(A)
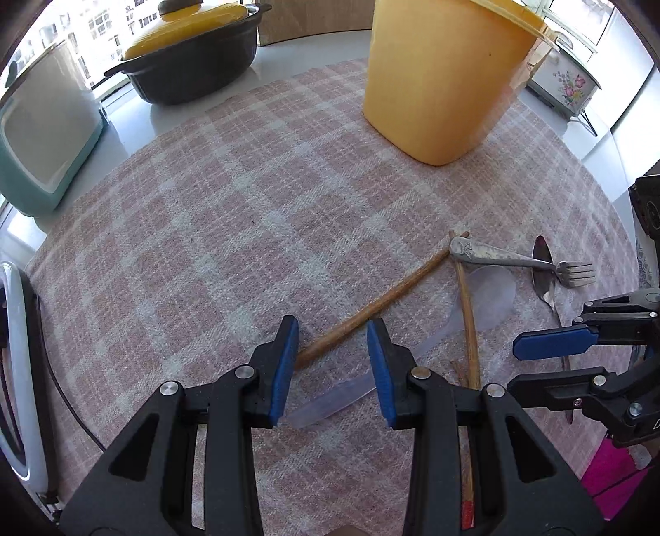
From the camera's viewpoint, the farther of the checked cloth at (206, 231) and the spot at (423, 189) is the spot at (423, 189).
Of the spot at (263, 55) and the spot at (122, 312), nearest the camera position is the spot at (122, 312).
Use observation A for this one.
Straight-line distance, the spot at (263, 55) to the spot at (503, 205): 33.2 cm.
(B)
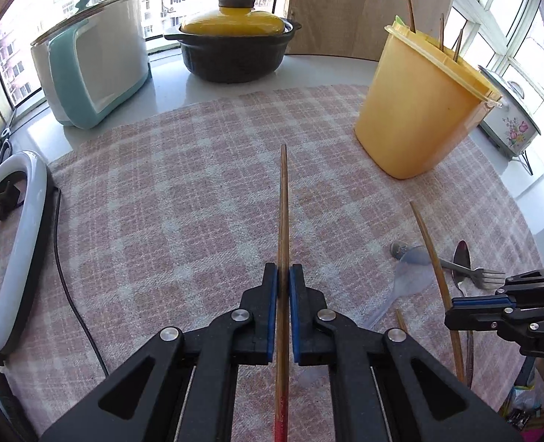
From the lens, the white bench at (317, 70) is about 31.9 cm away.
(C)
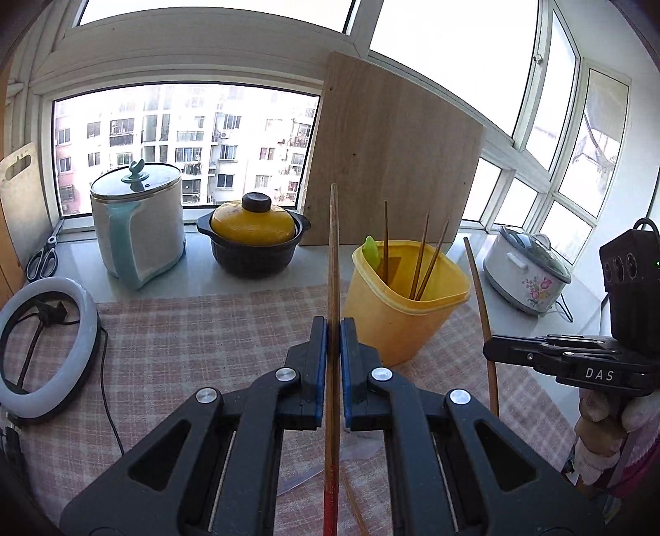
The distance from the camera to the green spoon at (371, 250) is 29.9 cm.
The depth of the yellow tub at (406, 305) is 22.8 cm.
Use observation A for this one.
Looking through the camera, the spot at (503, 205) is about 17.1 cm away.
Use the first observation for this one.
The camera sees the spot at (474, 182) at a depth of 17.7 cm.
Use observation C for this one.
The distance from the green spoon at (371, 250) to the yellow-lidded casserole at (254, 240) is 17.9 cm.
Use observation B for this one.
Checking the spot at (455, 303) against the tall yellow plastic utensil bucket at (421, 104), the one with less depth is the spot at (455, 303).
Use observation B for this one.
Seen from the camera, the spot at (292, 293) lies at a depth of 9.7 cm.
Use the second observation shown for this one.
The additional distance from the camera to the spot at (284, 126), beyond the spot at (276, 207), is 4.7 cm.
